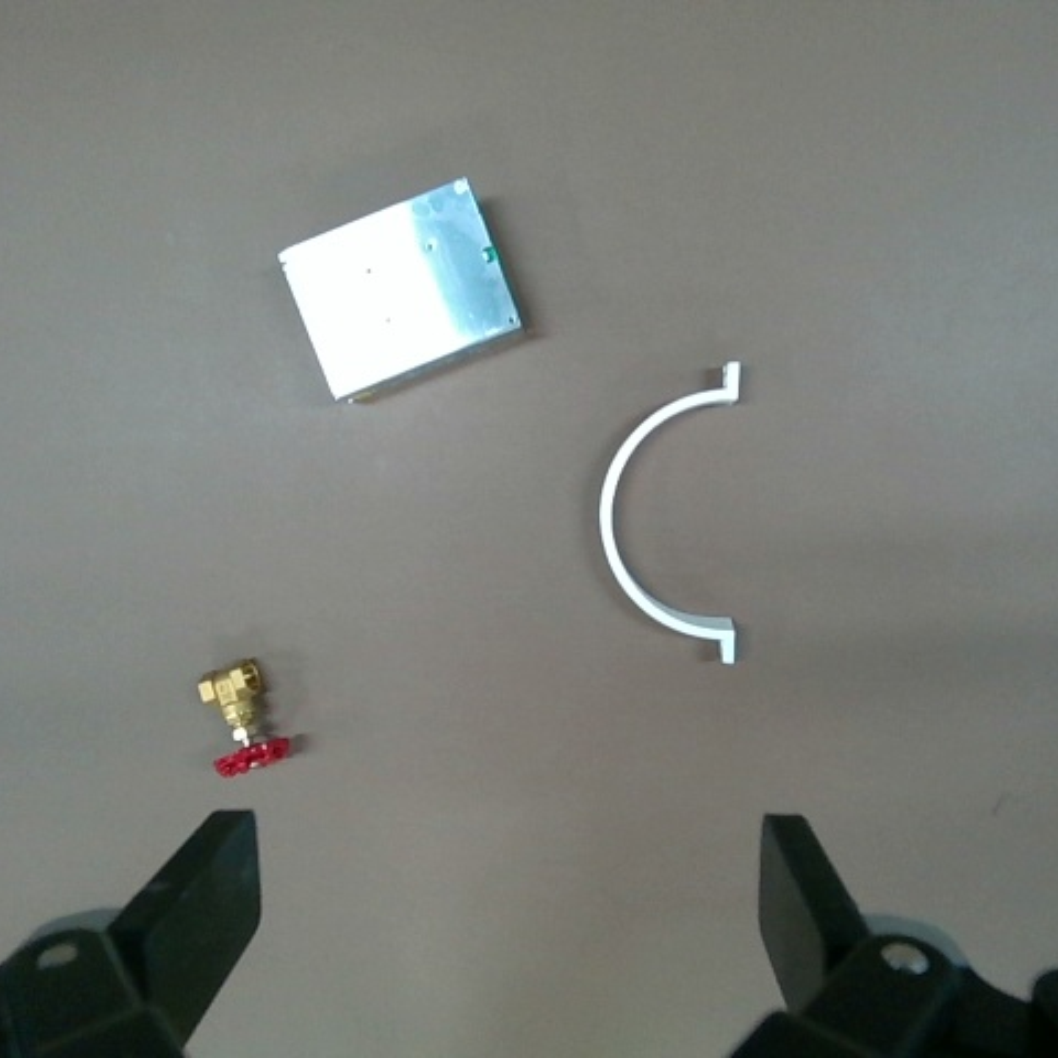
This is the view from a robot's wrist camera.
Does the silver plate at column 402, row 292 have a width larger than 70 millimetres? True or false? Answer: true
